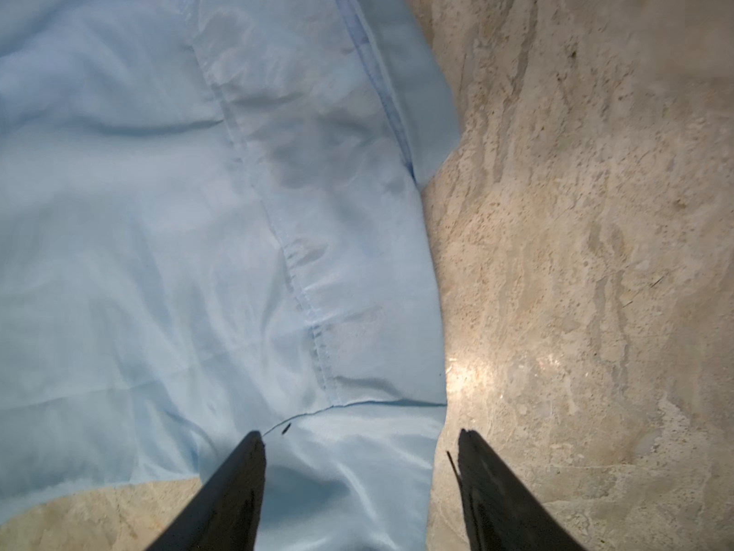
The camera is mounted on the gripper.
Question: Give me the range from the camera to the spot at pixel 331,340.
Answer: 22.6 centimetres.

Question: What's the distance to the spot at pixel 535,101 from the camera position?
Answer: 17.6 centimetres.

Question: Tell me the distance from the camera to the spot at pixel 450,293.
Answer: 20.5 centimetres.

Question: What's the range from the camera to the spot at pixel 23,179?
Answer: 26.1 centimetres.

Question: The spot at pixel 355,104 or the spot at pixel 281,433: which one is nearer the camera?
Answer: The spot at pixel 355,104.

Question: how far away is the spot at pixel 249,189 from the camera in this shot
Answer: 21.9 centimetres.

Question: Taking depth into account, what's the distance between the spot at pixel 281,433 and the spot at pixel 535,101?
Answer: 27.9 centimetres.

